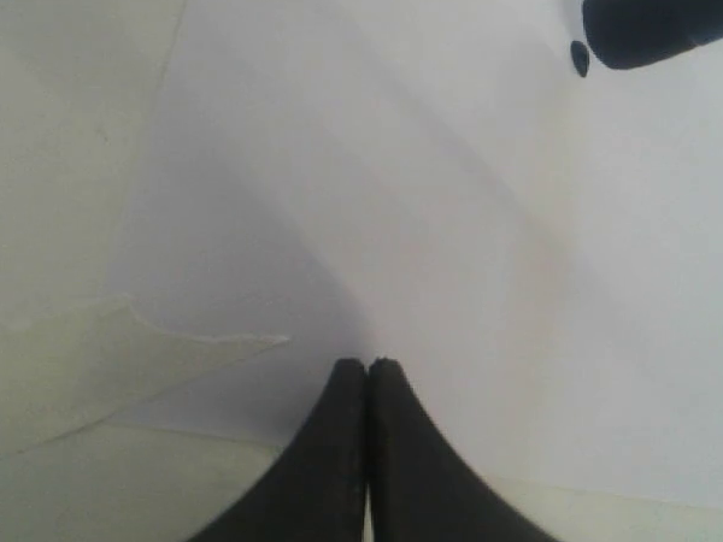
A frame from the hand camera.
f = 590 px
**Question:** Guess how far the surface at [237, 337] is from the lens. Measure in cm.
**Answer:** Depth: 12.6 cm.

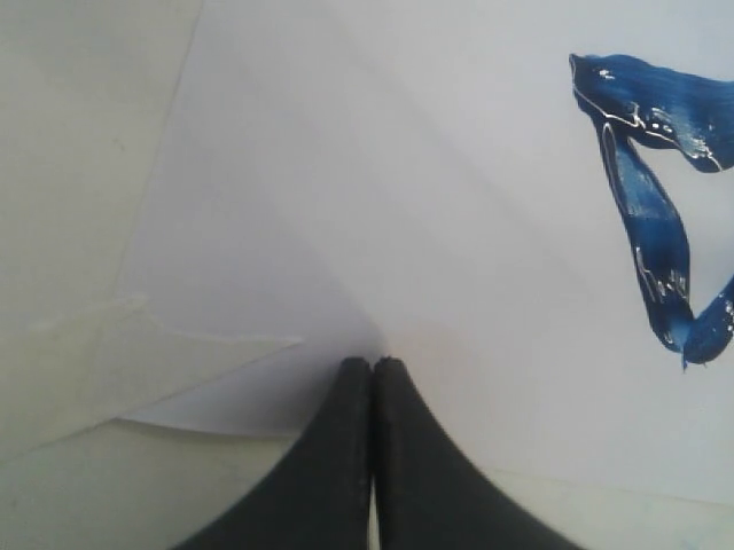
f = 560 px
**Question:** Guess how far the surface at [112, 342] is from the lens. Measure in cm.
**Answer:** Depth: 11.2 cm.

